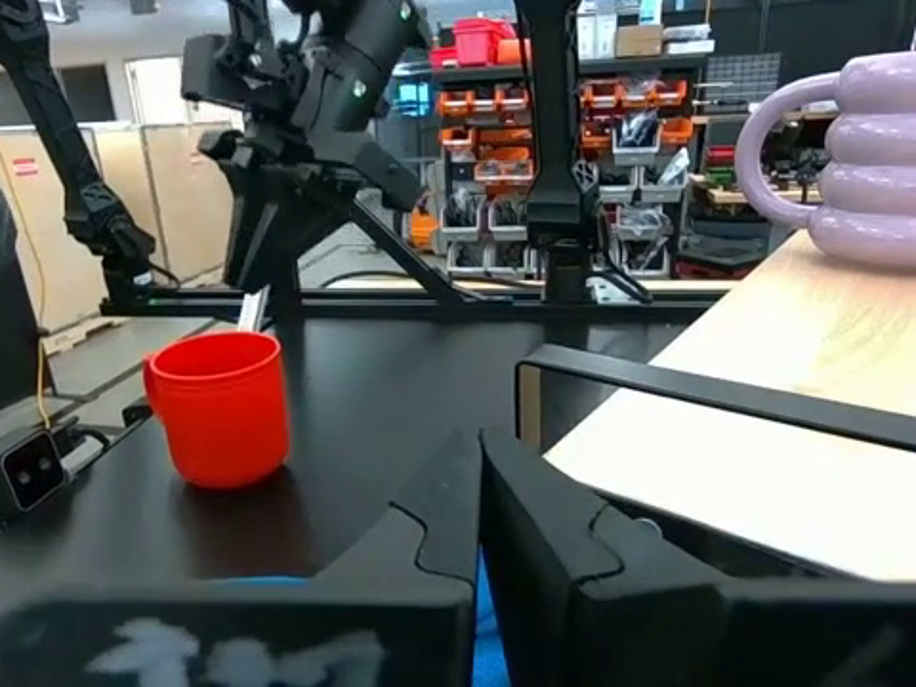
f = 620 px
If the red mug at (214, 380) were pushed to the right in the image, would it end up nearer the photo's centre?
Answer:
yes
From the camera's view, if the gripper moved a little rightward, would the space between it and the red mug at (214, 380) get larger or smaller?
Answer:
larger
